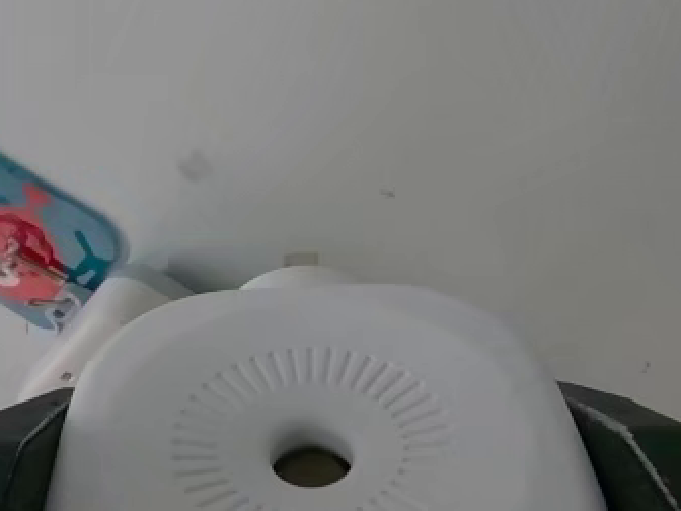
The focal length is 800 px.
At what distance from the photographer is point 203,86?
0.232 m

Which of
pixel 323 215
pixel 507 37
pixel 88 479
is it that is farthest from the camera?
pixel 323 215

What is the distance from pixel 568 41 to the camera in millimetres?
210

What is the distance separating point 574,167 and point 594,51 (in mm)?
33

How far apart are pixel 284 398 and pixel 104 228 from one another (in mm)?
200

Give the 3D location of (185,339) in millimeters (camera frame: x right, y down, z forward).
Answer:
(-18, 10, 91)

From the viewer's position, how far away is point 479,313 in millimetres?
98

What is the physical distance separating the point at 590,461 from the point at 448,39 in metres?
0.150

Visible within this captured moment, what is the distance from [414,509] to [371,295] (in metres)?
0.032

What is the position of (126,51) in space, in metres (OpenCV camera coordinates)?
(-0.062, -0.059, 0.228)

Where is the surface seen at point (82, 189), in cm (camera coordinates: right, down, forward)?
(-8.7, -2.2, 26.1)

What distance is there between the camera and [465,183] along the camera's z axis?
23.8 cm

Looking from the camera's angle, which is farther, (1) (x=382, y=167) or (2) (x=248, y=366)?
(1) (x=382, y=167)

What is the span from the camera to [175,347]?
0.295 feet

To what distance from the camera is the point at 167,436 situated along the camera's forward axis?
8.0 centimetres

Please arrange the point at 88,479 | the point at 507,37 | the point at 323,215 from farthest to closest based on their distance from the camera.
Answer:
the point at 323,215
the point at 507,37
the point at 88,479

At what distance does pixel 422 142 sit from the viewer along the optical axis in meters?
0.232

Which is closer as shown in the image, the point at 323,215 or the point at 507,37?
the point at 507,37

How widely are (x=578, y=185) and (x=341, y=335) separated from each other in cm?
15.7

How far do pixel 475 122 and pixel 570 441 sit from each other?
155 millimetres

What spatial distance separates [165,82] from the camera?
23.3 cm

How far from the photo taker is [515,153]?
0.755 ft
